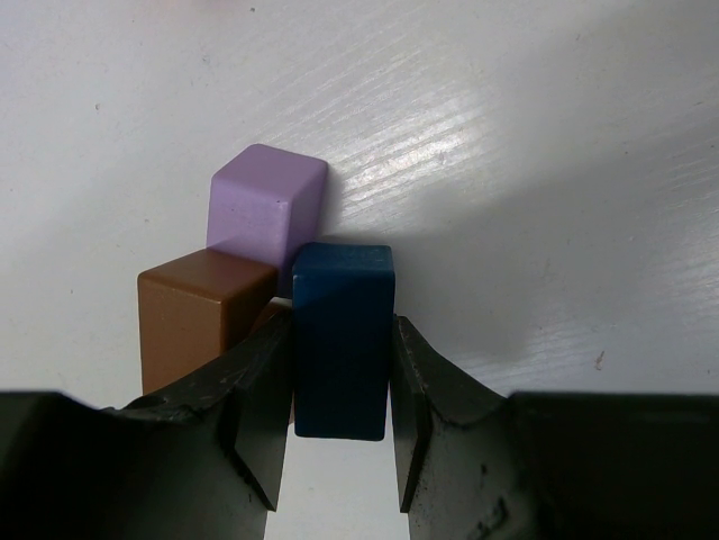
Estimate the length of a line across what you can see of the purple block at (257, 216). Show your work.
Real span ≈ 3.9 cm
Edge pixels: (210, 205), (320, 232)
Span in pixels = √((320 - 210)² + (232 - 205)²) = 113 px
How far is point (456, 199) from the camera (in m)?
0.142
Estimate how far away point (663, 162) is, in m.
0.121
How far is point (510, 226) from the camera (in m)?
0.139
